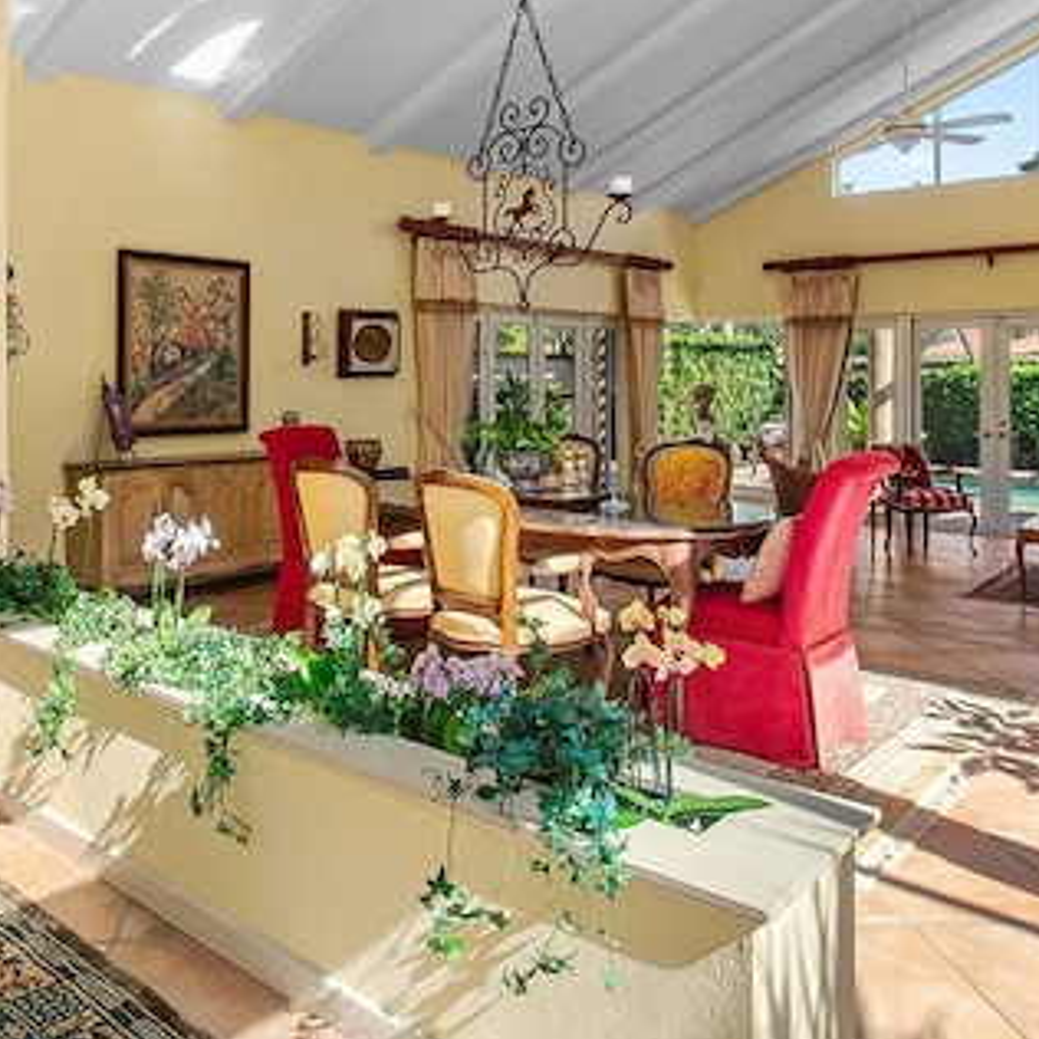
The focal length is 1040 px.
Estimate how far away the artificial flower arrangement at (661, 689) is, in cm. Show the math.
Opposite edges: (656, 602), (661, 811)
Real size ≈ 37.3 cm
Size in the image = √((661 - 656)² + (811 - 602)²) = 209 px
Distance from the camera = focal length · real size / size in the image = 1040 · 37.3 / 209 = 185.6 cm
